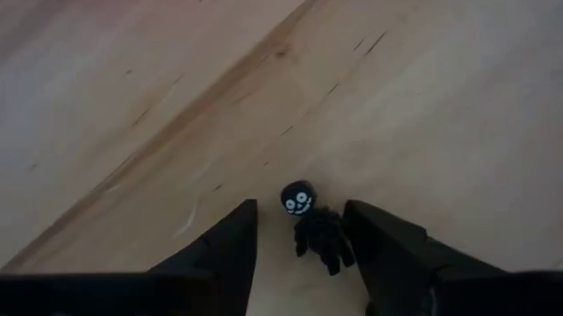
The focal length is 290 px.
- viewer distance to the spot at (242, 174): 0.108 meters.
- the spot at (123, 88) depth: 0.110 meters.
- depth reading for the spot at (490, 79): 0.107 meters.
- the spot at (147, 216) depth value: 0.109 meters.
- the spot at (284, 178) camera depth: 0.108 meters.
